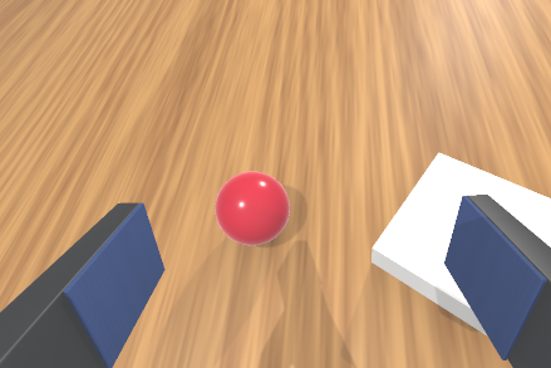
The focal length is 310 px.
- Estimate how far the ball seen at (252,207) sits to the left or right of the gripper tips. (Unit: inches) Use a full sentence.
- For the fingers to line up with the ball seen at (252,207), the hand should shift 0.9in left.
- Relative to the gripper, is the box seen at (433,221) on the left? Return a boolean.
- false
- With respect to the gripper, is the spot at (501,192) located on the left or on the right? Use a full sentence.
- The lateral correction needed for the spot at (501,192) is to the right.
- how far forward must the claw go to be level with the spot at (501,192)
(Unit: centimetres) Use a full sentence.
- In the pointing direction, the distance still to close between the jaws and the spot at (501,192) is 5.6cm.
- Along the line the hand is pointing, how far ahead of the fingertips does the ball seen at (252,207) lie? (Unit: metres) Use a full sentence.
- The forward offset of the ball seen at (252,207) from the gripper's fingertips along the gripper's pointing direction is 0.054m.
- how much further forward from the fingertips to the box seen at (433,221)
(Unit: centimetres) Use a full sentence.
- The remaining forward travel before the fingers are even with the box seen at (433,221) is 4.8cm.
